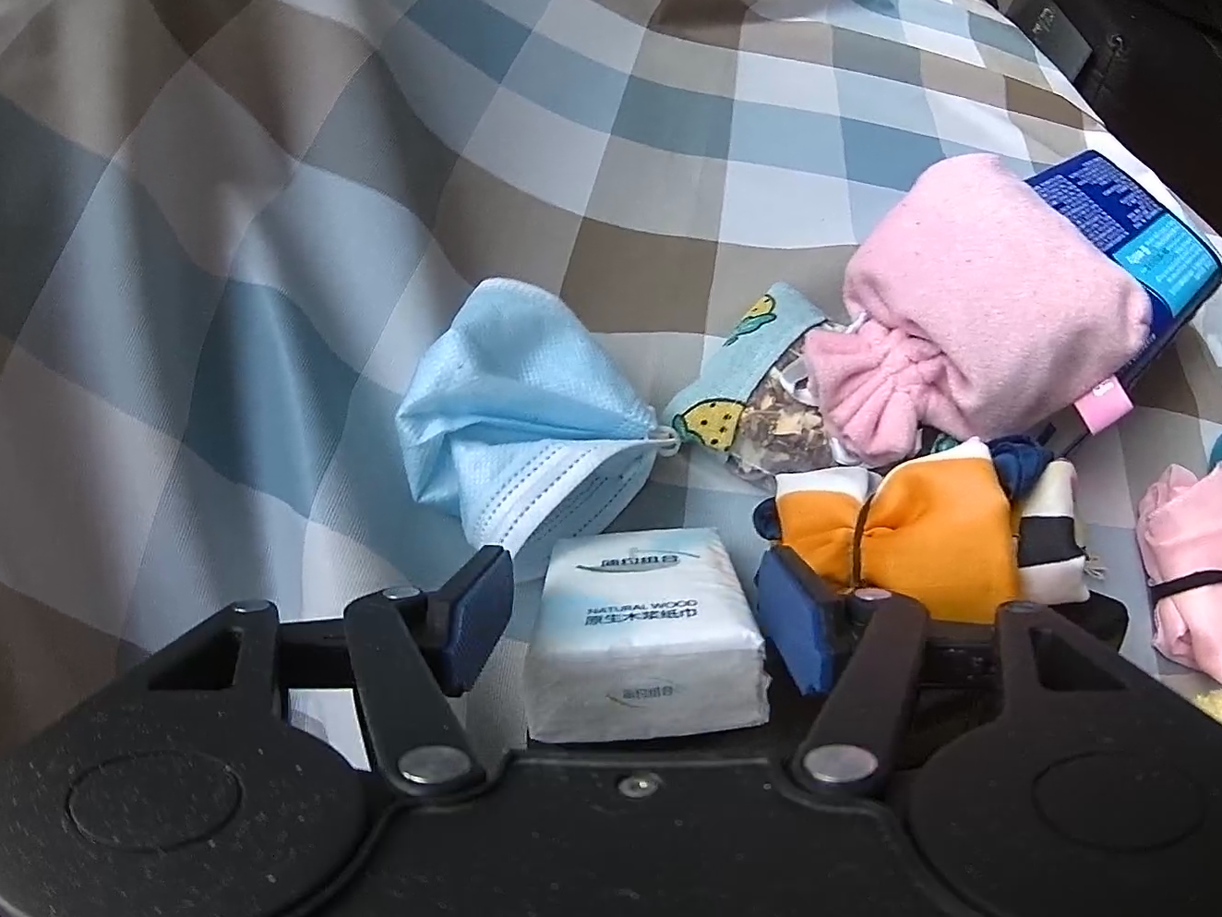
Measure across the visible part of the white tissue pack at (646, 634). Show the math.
Real size ≈ 4.2 cm
Edges: (531, 643), (756, 627)
Size in pixels = sqrt((756 - 531)^2 + (643 - 627)^2) = 226 px
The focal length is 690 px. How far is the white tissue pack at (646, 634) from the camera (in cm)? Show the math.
Depth = focal length * real size / size in pixels = 690 * 4.2 / 226 = 12.8 cm
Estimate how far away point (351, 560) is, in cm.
17.4
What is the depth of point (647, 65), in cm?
38.6
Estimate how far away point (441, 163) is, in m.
0.276
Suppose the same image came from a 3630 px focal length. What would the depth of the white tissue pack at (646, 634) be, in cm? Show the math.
Depth = focal length * real size / size in pixels = 3630 * 4.2 / 226 = 67.5 cm
